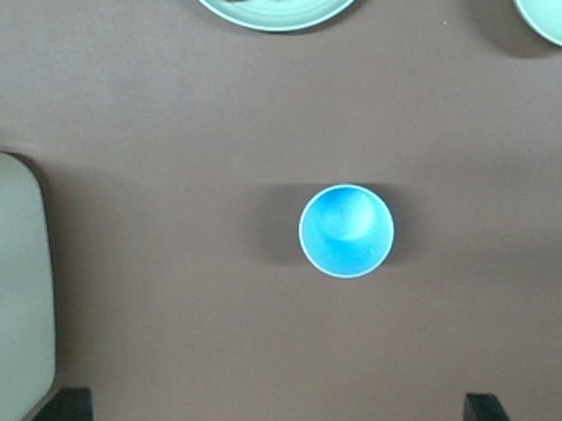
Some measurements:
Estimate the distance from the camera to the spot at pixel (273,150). ~59.0 centimeters
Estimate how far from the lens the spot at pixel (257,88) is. ~58.0 centimeters
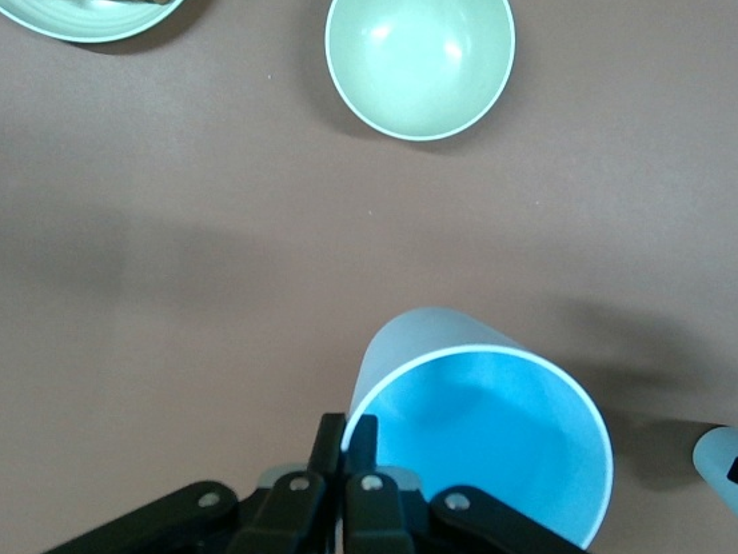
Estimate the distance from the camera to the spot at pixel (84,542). ~9.8 centimeters
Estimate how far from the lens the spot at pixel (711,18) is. ~41.6 centimeters
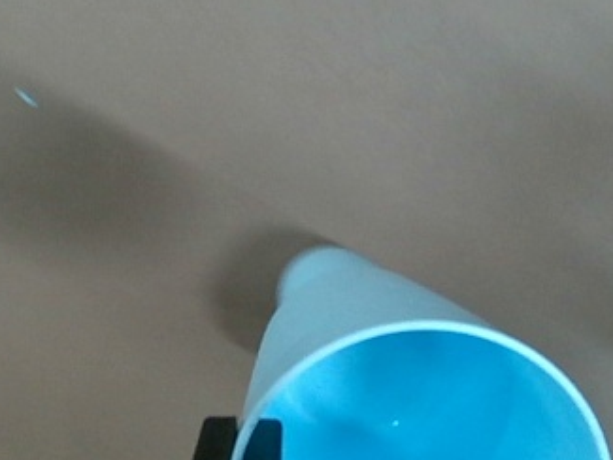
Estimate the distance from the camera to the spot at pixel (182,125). ~38.3 centimeters
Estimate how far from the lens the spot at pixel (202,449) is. ~14.7 centimeters
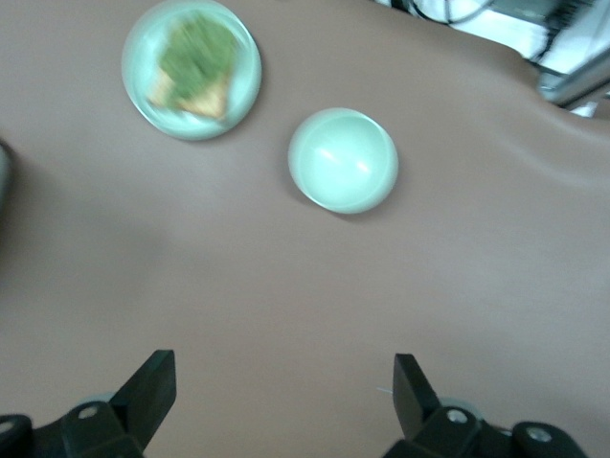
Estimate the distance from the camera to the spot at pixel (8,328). ~58.1 centimeters
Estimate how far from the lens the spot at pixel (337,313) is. ~54.8 centimeters
